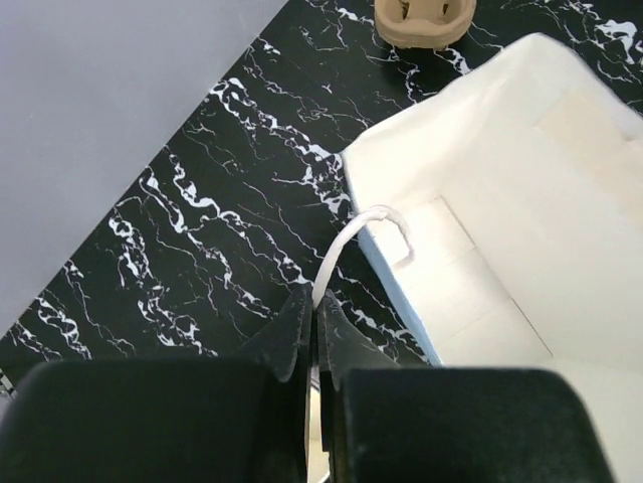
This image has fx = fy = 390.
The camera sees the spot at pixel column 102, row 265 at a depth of 539 mm.
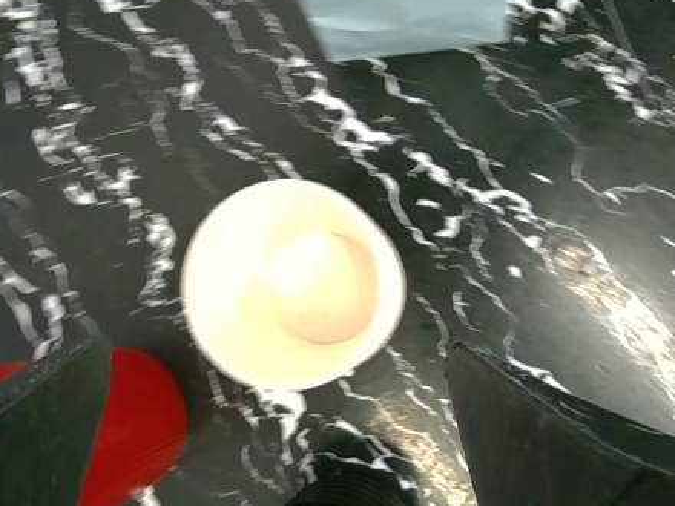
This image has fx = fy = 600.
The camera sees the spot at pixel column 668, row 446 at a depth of 87 mm.
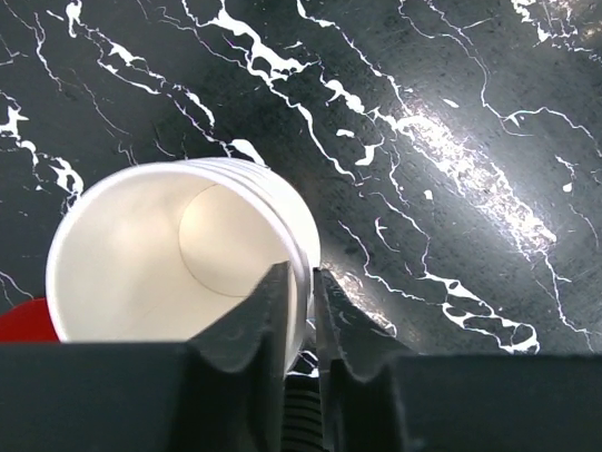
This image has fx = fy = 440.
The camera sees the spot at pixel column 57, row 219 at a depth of 304 mm.
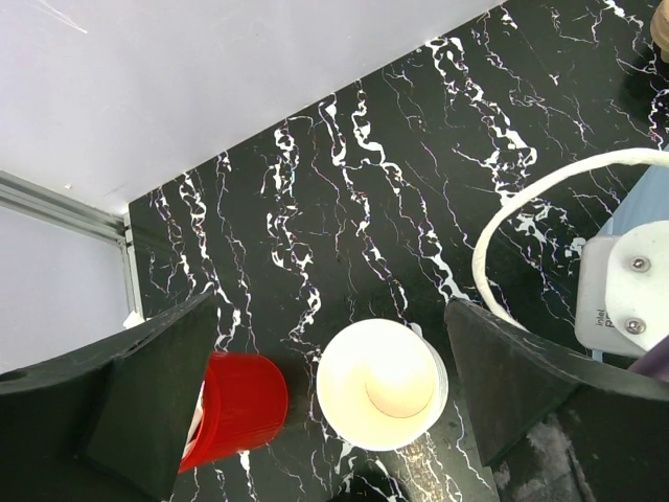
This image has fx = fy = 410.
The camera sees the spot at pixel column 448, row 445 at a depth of 395 mm.
